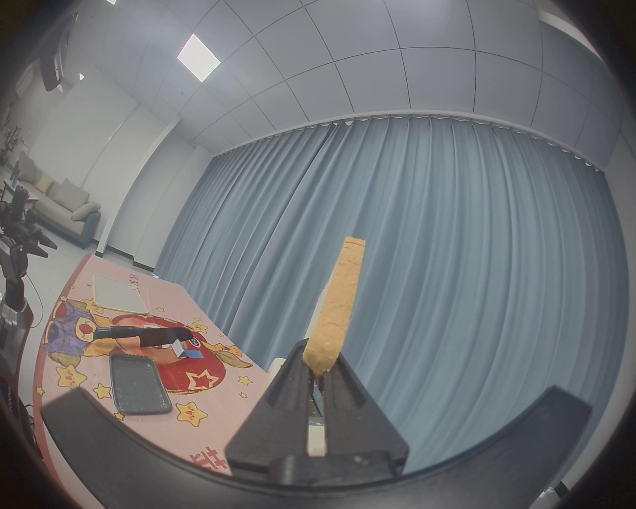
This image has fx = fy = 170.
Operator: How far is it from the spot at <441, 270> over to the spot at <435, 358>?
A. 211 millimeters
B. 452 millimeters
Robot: B
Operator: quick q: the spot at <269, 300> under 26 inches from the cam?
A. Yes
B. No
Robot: B
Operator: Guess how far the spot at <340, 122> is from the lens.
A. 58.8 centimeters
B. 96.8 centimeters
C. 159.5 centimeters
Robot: C
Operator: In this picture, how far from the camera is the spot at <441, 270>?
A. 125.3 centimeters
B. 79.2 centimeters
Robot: B
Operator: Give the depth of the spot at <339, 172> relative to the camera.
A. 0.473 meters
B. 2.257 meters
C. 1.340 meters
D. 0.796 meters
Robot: C
